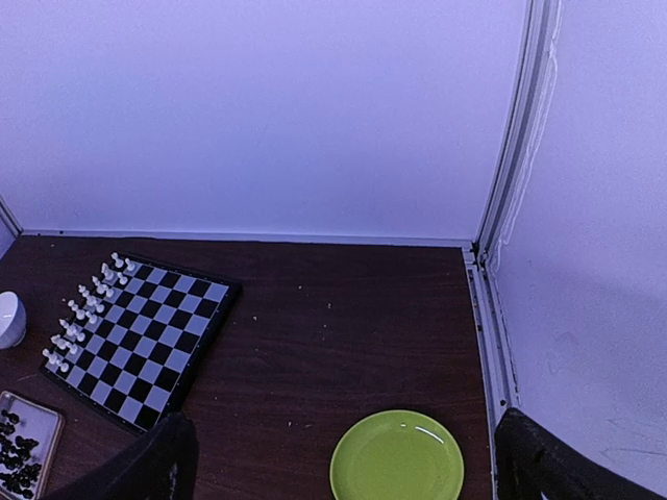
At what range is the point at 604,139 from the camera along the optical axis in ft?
0.927

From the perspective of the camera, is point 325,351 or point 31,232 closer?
point 325,351

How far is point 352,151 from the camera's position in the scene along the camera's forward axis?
521 mm

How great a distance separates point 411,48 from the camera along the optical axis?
0.405 meters

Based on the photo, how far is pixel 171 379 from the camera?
42.1 centimetres

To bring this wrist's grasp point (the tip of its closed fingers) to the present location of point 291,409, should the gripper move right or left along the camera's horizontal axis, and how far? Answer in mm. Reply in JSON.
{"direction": "left", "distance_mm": 62}

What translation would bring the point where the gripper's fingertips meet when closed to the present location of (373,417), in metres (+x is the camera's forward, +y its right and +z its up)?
(0.291, 0.039, -0.145)

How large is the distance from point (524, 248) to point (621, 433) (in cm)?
30.5

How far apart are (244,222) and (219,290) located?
6.07 inches

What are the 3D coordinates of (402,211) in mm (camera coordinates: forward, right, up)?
(592, 108, 60)

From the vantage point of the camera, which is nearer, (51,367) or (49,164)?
(51,367)

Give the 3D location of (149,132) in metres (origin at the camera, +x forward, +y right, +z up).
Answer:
(0.516, -0.318, 0.193)

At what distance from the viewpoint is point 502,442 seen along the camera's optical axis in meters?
0.085

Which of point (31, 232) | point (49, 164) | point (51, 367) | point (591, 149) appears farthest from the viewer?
point (31, 232)

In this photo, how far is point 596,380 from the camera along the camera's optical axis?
0.877 feet

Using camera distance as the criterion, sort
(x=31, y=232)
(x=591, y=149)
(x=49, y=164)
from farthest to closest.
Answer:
(x=31, y=232)
(x=49, y=164)
(x=591, y=149)

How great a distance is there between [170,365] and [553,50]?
669 millimetres

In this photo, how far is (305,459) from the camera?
0.365 metres

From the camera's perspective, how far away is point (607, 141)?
0.918ft

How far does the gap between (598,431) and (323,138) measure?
0.509m

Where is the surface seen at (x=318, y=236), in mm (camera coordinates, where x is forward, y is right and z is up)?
(625, -36, 19)

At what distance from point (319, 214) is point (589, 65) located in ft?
1.542

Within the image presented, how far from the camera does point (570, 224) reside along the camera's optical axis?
14.04 inches

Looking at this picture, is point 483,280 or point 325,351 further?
point 483,280

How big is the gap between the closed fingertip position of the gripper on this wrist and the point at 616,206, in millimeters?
336

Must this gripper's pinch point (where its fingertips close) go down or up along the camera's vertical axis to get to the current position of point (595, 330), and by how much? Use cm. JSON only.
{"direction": "down", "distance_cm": 3.0}

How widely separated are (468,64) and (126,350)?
63.7 centimetres
